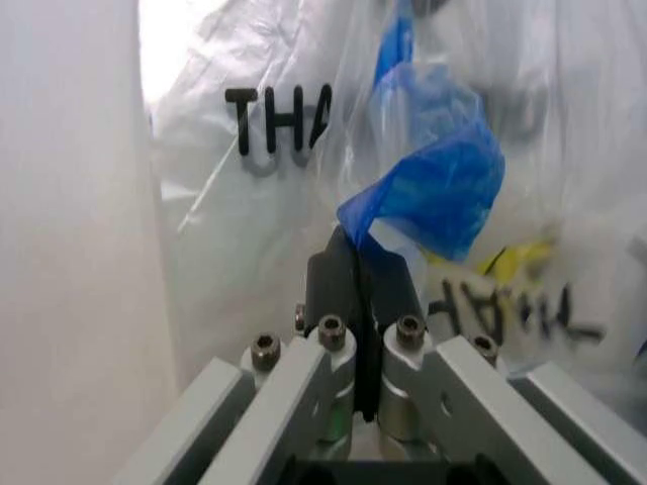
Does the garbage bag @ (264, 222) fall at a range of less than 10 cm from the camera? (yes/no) no
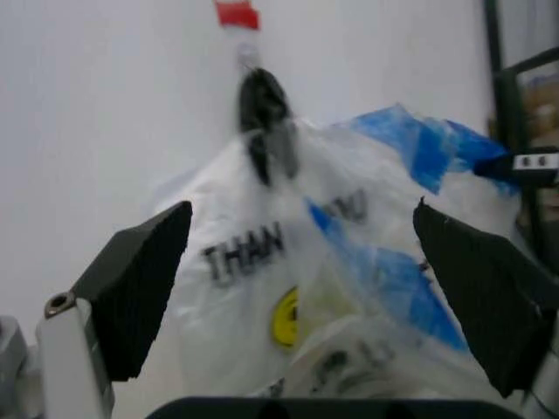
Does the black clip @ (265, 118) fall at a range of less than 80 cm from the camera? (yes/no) yes
